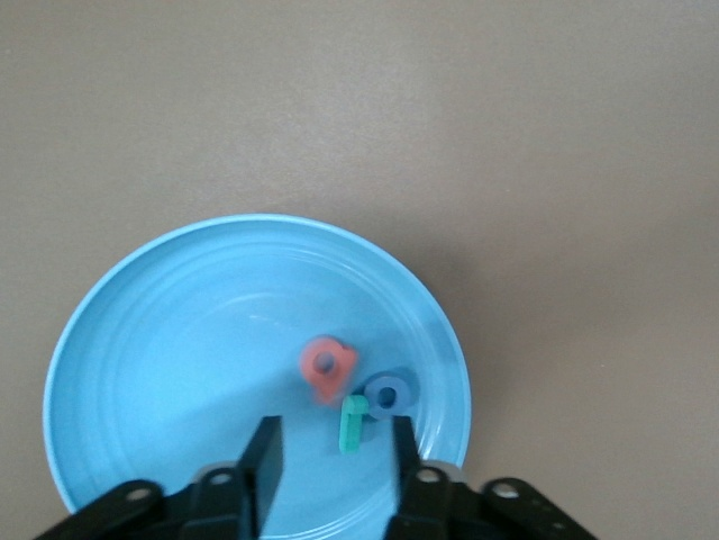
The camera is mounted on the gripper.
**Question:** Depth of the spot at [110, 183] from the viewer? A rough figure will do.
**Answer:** 0.21 m

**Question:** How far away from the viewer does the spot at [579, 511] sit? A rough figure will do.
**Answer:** 0.25 m

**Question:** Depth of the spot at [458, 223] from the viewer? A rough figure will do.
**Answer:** 0.23 m

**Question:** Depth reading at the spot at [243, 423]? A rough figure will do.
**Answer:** 0.22 m

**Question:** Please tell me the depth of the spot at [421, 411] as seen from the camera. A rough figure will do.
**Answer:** 0.23 m

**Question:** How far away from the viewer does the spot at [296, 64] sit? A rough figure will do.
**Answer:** 0.21 m

